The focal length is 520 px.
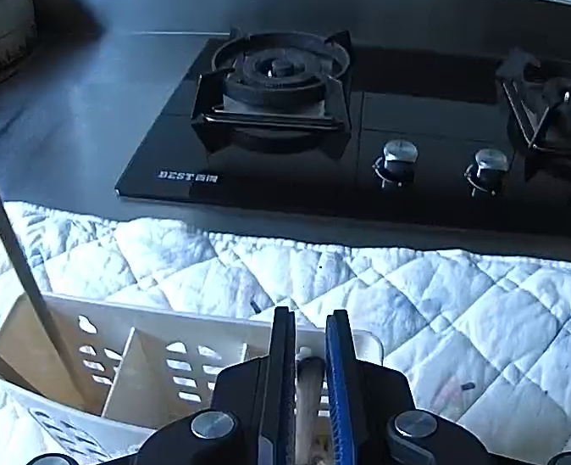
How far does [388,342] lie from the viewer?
406 mm

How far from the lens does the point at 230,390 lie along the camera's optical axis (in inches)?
3.66

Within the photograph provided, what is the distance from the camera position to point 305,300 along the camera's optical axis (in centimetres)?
43.8

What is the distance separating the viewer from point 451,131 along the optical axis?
2.168 ft

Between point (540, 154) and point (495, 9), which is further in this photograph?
point (495, 9)

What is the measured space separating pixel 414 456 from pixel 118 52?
0.910 meters

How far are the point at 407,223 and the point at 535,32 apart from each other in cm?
51.7

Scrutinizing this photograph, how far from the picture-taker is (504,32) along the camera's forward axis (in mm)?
800

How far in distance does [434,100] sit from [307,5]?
0.293 metres

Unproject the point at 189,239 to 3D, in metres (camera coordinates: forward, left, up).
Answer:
(0.485, 0.090, -0.007)

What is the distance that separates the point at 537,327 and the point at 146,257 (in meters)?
0.355

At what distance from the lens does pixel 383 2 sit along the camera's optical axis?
2.654 feet

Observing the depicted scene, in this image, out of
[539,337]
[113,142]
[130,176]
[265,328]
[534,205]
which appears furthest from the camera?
[113,142]

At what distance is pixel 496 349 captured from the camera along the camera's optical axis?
0.394m

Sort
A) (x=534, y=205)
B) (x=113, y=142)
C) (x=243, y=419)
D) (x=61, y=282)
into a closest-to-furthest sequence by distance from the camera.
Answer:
(x=243, y=419)
(x=61, y=282)
(x=534, y=205)
(x=113, y=142)

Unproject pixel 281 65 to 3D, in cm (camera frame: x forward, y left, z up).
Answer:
(70.2, 0.6, 23.1)

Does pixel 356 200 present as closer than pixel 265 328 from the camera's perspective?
No

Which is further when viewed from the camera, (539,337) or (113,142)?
(113,142)

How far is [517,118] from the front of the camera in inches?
26.70

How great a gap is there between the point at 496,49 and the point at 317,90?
1.293 ft

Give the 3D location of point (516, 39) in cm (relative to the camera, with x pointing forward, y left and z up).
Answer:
(80.3, -40.3, 33.2)

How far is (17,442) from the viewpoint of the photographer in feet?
1.108

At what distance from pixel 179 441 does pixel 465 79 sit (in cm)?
79.9
